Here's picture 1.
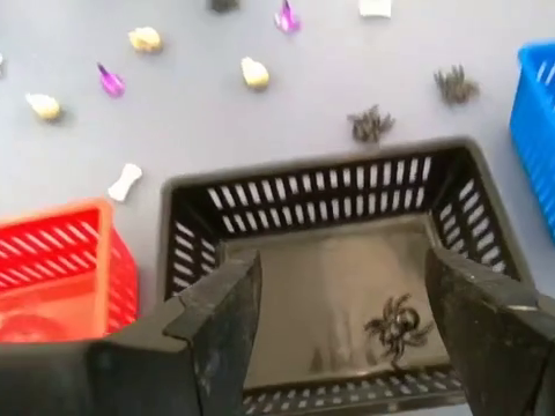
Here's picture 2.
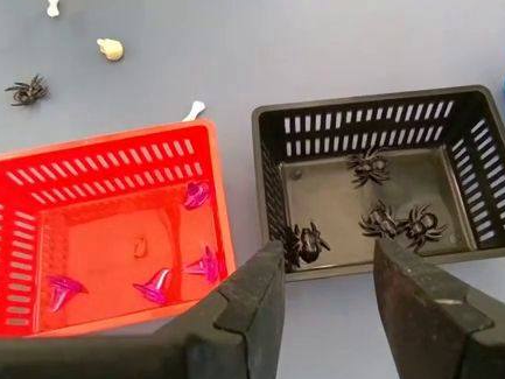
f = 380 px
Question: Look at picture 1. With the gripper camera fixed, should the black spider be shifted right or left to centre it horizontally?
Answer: left

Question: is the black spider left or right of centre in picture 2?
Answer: left

